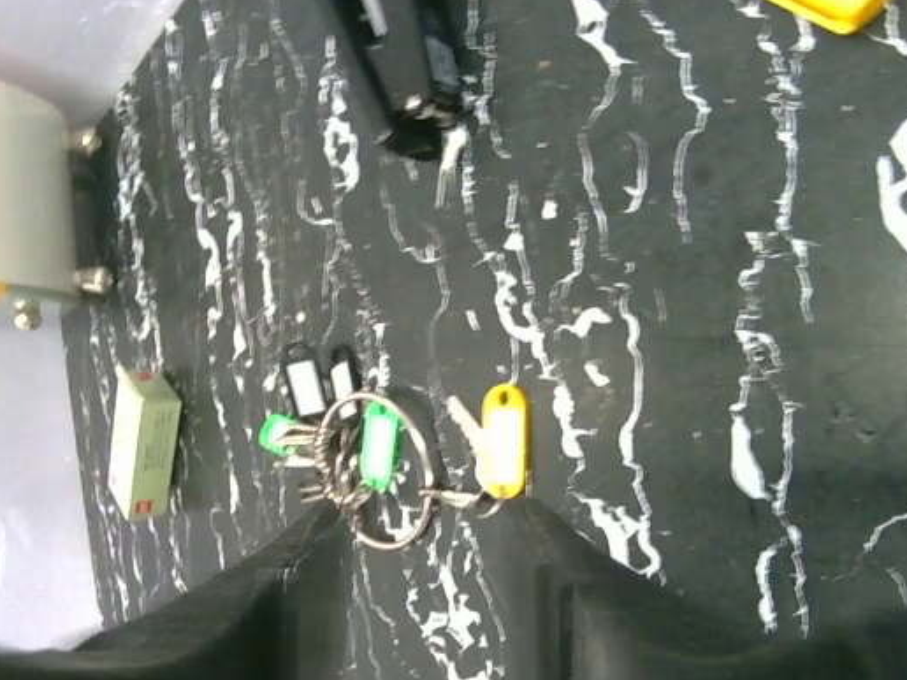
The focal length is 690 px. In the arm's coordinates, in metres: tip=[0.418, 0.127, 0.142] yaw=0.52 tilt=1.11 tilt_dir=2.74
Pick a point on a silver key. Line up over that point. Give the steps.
Silver key: pixel (454, 137)
Where the gripper would land: (701, 451)
Error right in the image ≈ -0.119 m
Error up in the image ≈ 0.129 m
Image right, in the arm's axes = (cos(yaw), sin(yaw)) = (cos(0.52), sin(0.52)) = (0.868, 0.497)
Image up, in the arm's axes = (-sin(yaw), cos(yaw)) = (-0.497, 0.868)
Move = error right × image right + error up × image up = -0.119 × (0.868, 0.497) + 0.129 × (-0.497, 0.868) = (-0.167, 0.053) m
Goal = tip + move = (0.418, 0.127) + (-0.167, 0.053) = (0.251, 0.180) m
Length of the move = √((-0.167)² + 0.053²) = 0.175 m
Lined up already (within 0.02 m)? 0.175 ≥ 0.02, so no
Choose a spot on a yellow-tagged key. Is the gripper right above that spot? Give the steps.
Yellow-tagged key: pixel (505, 405)
Where the gripper would land: (701, 451)
Error right in the image ≈ -0.088 m
Error up in the image ≈ 0.011 m
Image right, in the arm's axes = (cos(yaw), sin(yaw)) = (cos(0.52), sin(0.52)) = (0.868, 0.497)
Image up, in the arm's axes = (-sin(yaw), cos(yaw)) = (-0.497, 0.868)
Move = error right × image right + error up × image up = -0.088 × (0.868, 0.497) + 0.011 × (-0.497, 0.868) = (-0.082, -0.034) m
Goal = tip + move = (0.418, 0.127) + (-0.082, -0.034) = (0.336, 0.093) m
Length of the move = √((-0.082)² + (-0.034)²) = 0.089 m
Lined up (within 0.02 m)? 0.089 ≥ 0.02, so no
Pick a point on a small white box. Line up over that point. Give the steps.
Small white box: pixel (146, 410)
Where the gripper would land: (701, 451)
Error right in the image ≈ -0.424 m
Error up in the image ≈ -0.007 m (measured parallel to the ground, though from here the point appears above the landing spot)
Image right, in the arm's axes = (cos(yaw), sin(yaw)) = (cos(0.52), sin(0.52)) = (0.868, 0.497)
Image up, in the arm's axes = (-sin(yaw), cos(yaw)) = (-0.497, 0.868)
Move = error right × image right + error up × image up = -0.424 × (0.868, 0.497) + (-0.007) × (-0.497, 0.868) = (-0.365, -0.217) m
Goal = tip + move = (0.418, 0.127) + (-0.365, -0.217) = (0.053, -0.090) m
Length of the move = √((-0.365)² + (-0.217)²) = 0.425 m
Lined up already (within 0.02 m)? 0.425 ≥ 0.02, so no
